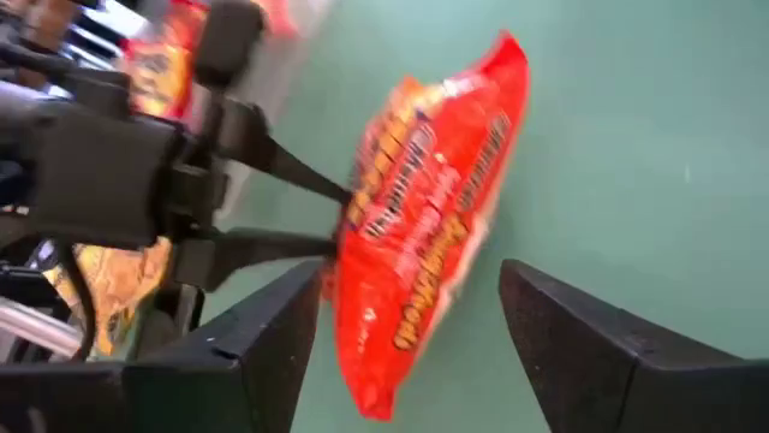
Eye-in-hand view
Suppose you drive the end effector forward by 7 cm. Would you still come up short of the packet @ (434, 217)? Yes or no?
no
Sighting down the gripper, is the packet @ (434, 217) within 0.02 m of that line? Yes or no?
yes
